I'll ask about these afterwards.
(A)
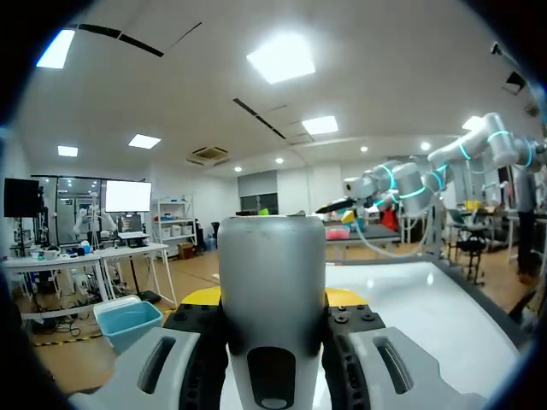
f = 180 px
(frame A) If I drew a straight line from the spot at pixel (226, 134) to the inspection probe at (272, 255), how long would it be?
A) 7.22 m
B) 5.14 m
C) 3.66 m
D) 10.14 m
C

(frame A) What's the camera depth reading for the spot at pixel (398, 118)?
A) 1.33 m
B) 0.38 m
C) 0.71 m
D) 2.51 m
D

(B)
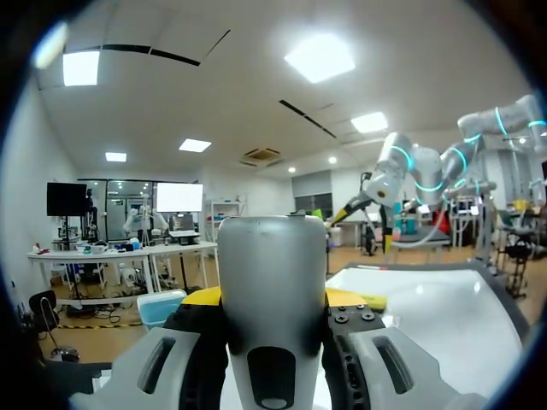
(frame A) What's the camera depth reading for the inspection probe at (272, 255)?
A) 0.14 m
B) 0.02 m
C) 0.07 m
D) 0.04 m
C

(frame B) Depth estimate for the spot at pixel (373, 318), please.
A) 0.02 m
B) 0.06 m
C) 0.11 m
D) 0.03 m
B

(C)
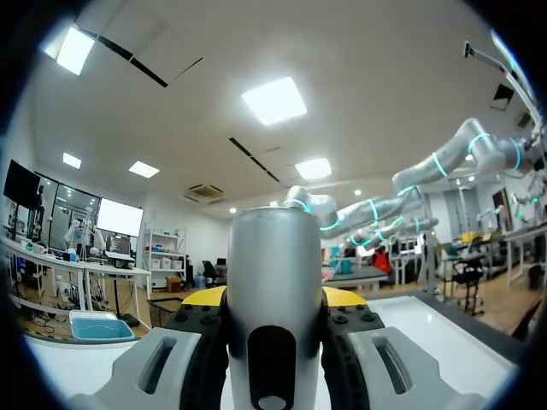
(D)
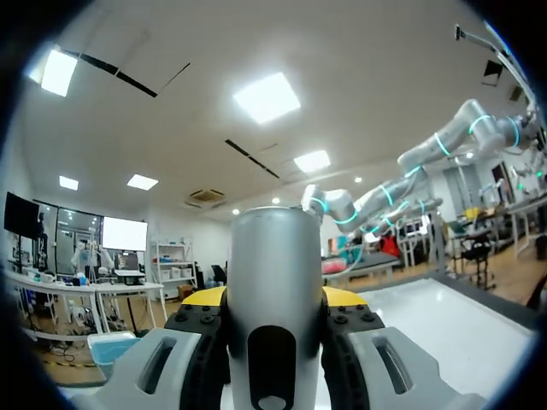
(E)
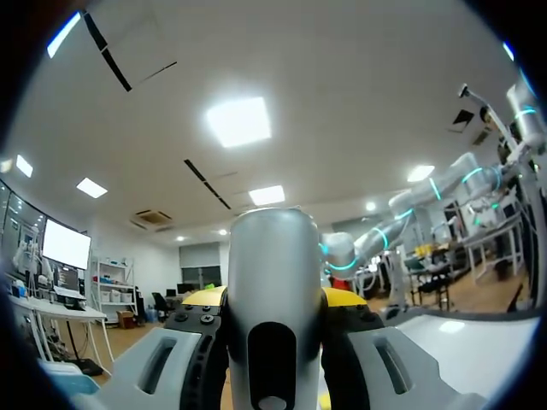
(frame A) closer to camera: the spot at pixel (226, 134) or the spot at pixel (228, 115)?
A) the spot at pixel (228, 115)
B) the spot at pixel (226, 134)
A

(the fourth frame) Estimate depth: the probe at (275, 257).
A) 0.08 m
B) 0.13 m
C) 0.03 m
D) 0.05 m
A

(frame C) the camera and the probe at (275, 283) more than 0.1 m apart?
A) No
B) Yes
A

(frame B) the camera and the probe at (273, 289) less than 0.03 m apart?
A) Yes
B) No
B

